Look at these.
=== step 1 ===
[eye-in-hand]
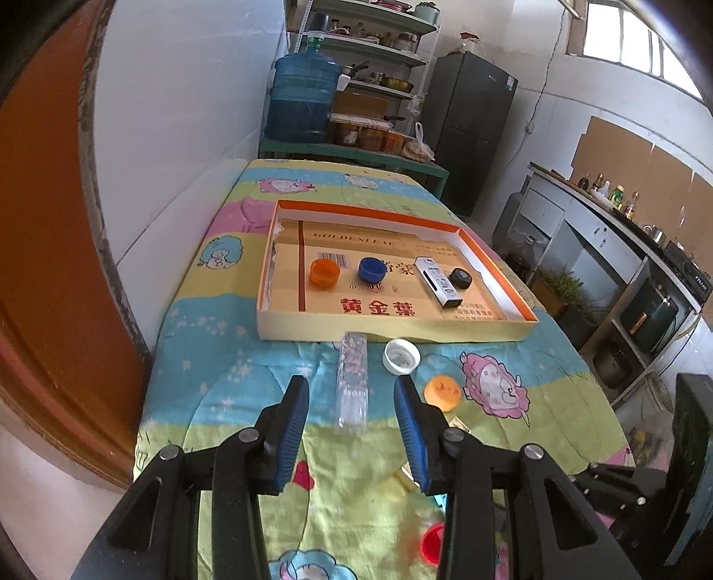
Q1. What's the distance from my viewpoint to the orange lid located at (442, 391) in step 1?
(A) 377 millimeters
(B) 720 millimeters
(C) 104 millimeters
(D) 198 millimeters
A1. D

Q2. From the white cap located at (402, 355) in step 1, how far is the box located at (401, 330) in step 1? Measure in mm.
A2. 21 millimeters

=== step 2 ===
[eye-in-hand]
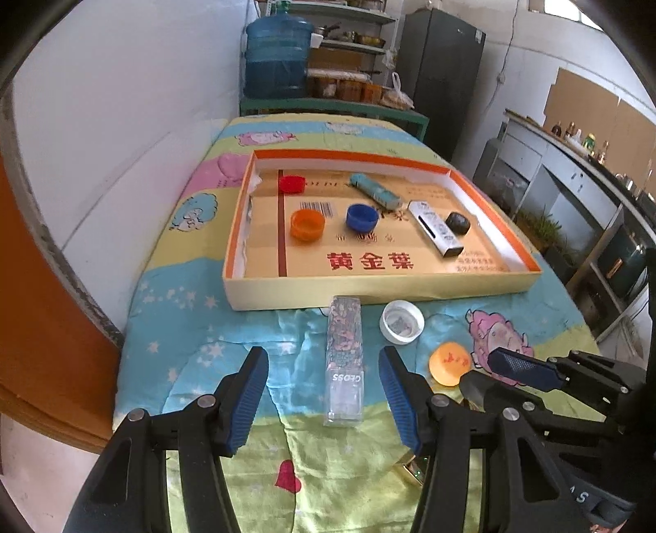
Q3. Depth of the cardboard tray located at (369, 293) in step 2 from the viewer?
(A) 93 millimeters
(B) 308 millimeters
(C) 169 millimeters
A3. C

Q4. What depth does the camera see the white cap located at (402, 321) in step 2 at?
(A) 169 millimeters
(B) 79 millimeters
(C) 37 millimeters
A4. A

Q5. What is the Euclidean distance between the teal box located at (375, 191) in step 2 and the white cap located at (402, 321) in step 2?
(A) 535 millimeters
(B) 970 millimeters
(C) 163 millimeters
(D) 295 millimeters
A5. C

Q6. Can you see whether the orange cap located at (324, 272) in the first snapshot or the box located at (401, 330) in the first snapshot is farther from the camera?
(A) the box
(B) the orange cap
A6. B

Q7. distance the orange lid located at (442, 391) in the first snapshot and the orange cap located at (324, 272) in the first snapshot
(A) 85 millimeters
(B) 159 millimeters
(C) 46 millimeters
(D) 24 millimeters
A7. B

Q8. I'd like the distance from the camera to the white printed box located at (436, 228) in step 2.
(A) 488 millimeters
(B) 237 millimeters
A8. B

